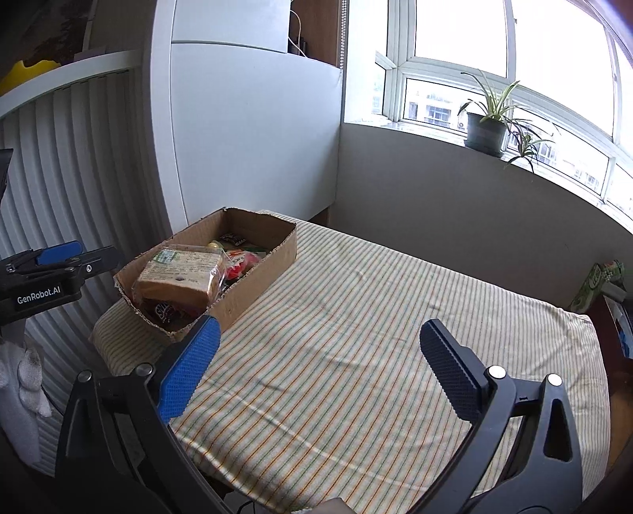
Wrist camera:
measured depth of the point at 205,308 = 0.248 metres
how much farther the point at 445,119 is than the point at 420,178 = 0.451 metres
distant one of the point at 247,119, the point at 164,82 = the point at 247,119
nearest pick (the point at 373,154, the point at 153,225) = the point at 153,225
